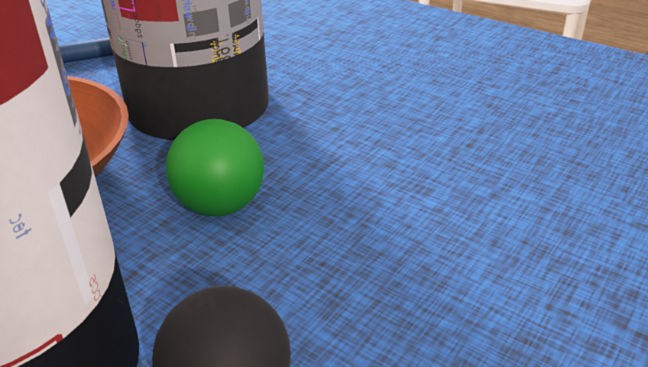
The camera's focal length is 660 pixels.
Question: From the camera, how far is the ball at <215, 167> in inches? Roughly is fine. Write numbers in words.
Answer: ten inches

Question: Camera distance of the plug at <85, 50> in inches? Roughly is fine. Write numbers in words.
Answer: sixteen inches

Question: Could you work out the distance between point <300, 359> and the plug at <85, 50> in inches? Roughly is fine. Write numbers in words.
Answer: ten inches

Question: Find the distance between point <590, 14> and the camera. (in inches) Roughly is fine. Write numbers in words.
Answer: one hundred seven inches

Question: Compare the depth of point <156, 96> and point <377, 34>. Which is farther?
Answer: point <377, 34>

